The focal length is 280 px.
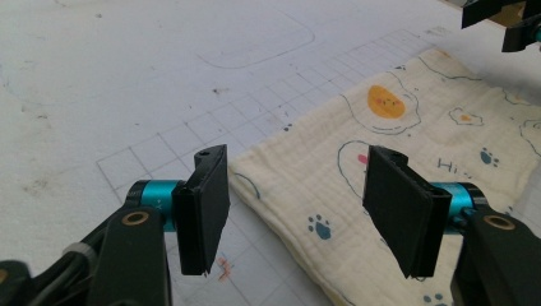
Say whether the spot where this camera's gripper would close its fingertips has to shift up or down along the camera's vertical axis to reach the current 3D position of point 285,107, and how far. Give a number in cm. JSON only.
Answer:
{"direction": "up", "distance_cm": 4.4}

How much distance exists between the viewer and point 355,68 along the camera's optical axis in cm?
28.2

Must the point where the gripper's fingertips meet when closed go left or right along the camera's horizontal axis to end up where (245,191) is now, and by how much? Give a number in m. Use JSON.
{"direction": "left", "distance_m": 0.024}

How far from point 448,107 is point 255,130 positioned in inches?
7.38

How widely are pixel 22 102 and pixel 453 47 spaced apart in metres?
0.46

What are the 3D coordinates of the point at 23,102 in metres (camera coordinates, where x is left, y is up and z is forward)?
(0.161, 0.033, 0.179)

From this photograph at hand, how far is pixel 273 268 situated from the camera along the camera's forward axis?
0.14 m

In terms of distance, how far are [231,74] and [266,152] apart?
0.317 ft

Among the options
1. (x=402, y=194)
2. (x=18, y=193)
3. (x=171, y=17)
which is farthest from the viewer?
(x=171, y=17)

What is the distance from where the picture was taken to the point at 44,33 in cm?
23.1

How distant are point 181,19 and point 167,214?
0.27 metres

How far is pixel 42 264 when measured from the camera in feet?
0.40

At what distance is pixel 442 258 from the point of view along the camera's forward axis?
157 mm

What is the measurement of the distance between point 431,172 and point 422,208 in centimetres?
15.1

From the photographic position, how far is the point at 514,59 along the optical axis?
1.226 ft

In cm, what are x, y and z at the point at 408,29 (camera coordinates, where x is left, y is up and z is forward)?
(-18.9, 16.9, 37.6)

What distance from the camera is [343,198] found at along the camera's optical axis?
17.3cm

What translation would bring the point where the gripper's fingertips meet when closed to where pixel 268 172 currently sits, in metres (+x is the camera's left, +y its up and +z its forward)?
(0.011, -0.005, 0.056)

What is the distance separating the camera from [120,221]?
65 mm

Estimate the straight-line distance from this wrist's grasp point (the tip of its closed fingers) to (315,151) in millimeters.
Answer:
83

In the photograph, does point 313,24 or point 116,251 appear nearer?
point 116,251

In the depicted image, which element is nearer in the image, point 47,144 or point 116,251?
point 116,251

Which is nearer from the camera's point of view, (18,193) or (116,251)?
(116,251)

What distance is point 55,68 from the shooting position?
8.11 inches

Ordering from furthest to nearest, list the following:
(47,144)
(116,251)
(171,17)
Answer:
(171,17), (47,144), (116,251)

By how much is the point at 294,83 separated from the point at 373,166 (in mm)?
161

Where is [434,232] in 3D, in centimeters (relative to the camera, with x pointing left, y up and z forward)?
(-4.2, -2.0, 7.0)
